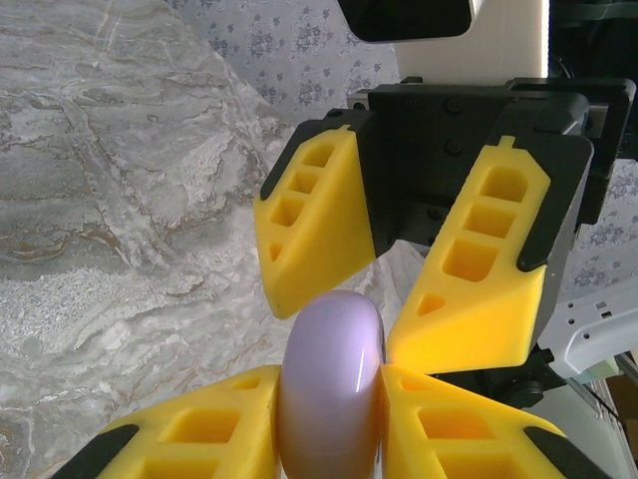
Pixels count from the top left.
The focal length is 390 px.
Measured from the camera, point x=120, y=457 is 2 inches away.
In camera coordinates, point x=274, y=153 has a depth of 22 inches.
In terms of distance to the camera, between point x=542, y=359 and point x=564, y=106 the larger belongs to point x=542, y=359.
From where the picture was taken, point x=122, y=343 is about 11 inches away.
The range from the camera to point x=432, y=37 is 5 inches.
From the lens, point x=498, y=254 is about 4 inches away.
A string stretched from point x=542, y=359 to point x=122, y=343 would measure 15 inches.
